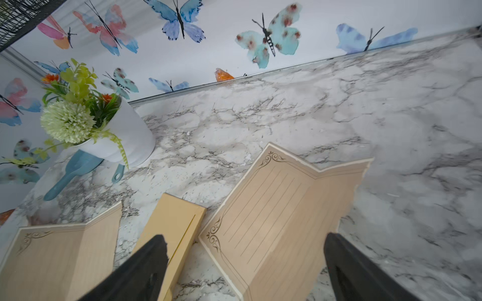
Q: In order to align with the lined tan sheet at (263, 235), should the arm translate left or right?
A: right
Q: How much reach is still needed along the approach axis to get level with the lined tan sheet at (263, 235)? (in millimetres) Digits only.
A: 91
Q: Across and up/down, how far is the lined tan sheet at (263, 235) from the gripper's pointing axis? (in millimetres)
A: right: 27 and down: 109
